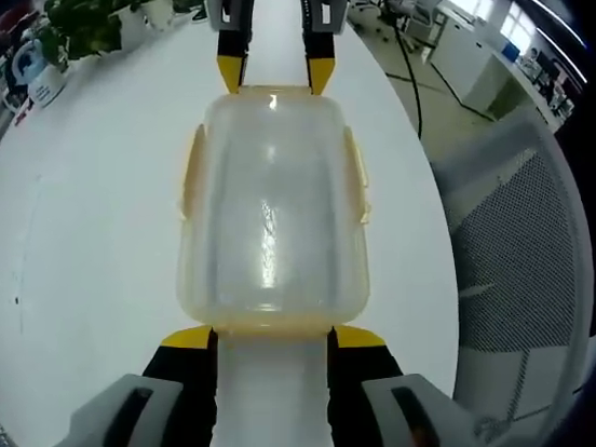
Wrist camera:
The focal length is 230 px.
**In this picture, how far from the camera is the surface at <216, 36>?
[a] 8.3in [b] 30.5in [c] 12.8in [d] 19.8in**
c

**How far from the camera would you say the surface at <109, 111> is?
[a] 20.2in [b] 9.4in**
b

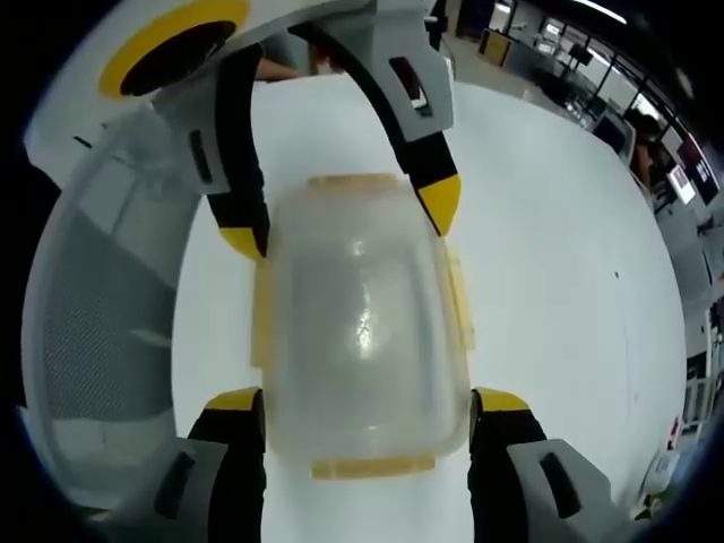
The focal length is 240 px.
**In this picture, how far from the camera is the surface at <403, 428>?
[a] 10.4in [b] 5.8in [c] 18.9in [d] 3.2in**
b

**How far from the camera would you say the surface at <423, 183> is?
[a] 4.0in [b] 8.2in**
a

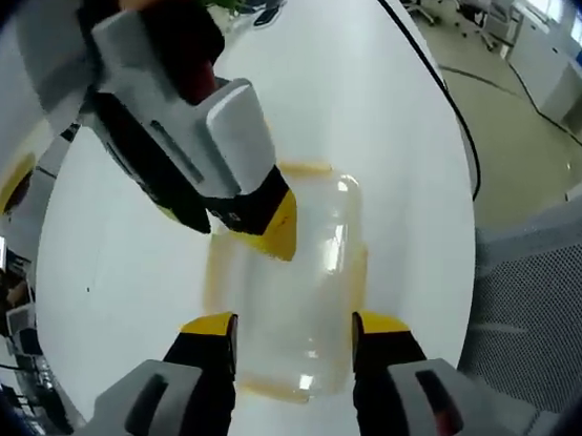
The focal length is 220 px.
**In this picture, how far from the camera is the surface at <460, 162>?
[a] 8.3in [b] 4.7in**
a

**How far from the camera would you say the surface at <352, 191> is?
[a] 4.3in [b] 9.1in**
b

